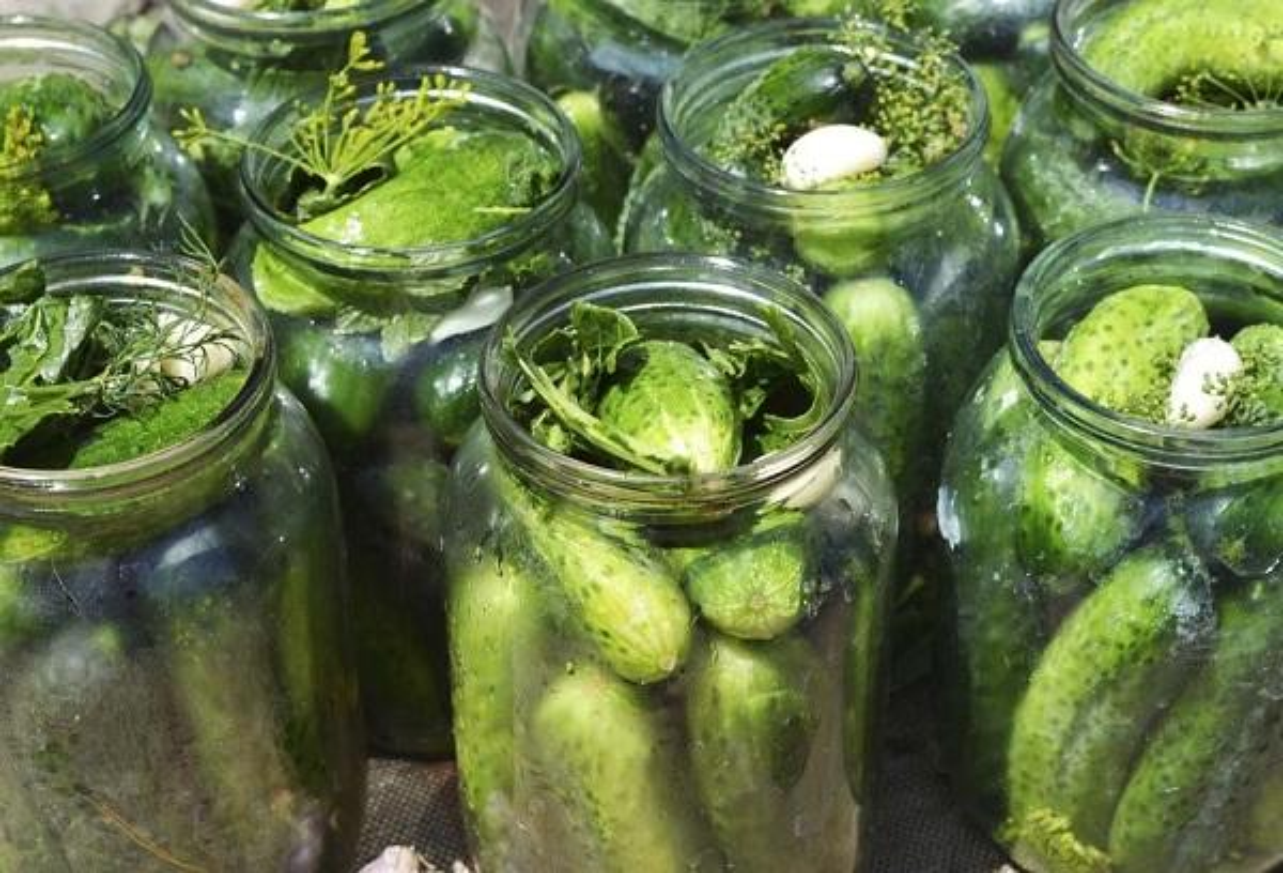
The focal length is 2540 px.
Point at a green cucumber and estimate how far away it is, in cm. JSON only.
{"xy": [1102, 685], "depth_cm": 64.6}
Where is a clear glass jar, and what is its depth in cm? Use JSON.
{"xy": [405, 377], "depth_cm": 66.4}
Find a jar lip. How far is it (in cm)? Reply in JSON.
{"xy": [638, 289], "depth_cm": 64.3}
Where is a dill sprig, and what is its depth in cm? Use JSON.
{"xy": [341, 131], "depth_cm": 70.8}
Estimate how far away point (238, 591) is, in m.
0.628
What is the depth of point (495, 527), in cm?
62.2
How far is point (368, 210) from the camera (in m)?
0.667
